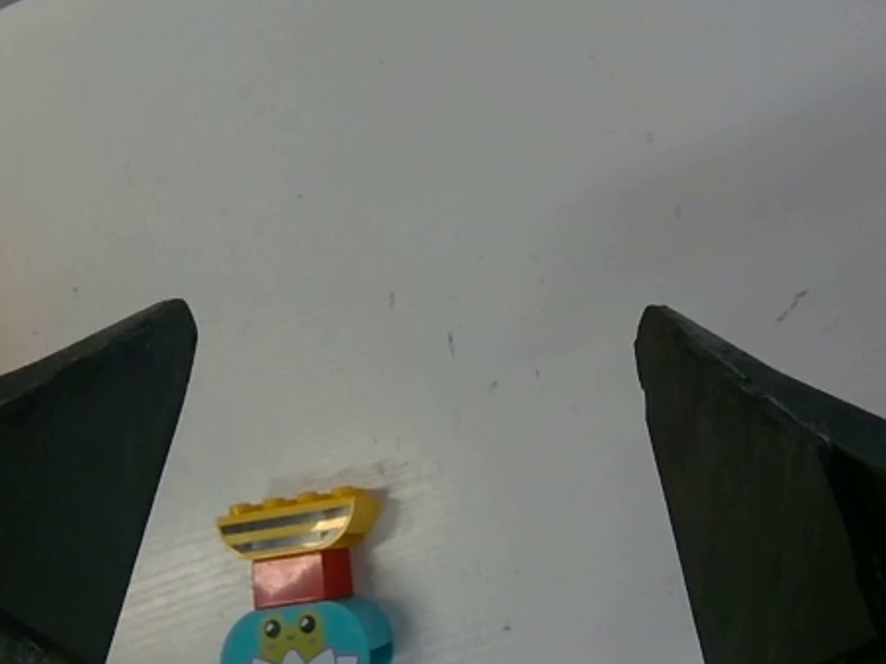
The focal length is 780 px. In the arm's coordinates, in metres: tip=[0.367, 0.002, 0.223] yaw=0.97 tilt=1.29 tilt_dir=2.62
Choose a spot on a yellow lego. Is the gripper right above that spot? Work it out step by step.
Yellow lego: at (307, 522)
Spot straight below the gripper: (564, 454)
Error right in the image: about -0.103 m
Error up in the image: about -0.028 m
Image right, in the arm's axes = (cos(yaw), sin(yaw)) = (cos(0.97), sin(0.97)) = (0.565, 0.825)
Image up, in the arm's axes = (-sin(yaw), cos(yaw)) = (-0.825, 0.565)
Move = error right * image right + error up * image up = -0.103 * (0.565, 0.825) + (-0.028) * (-0.825, 0.565) = (-0.035, -0.101) m
Goal = tip + move = (0.367, 0.002) + (-0.035, -0.101) = (0.332, -0.099) m
Distance to move = sqrt((-0.035)^2 + (-0.101)^2) = 0.107 m
Lined up (within 0.02 m)? 0.107 >= 0.02, so no
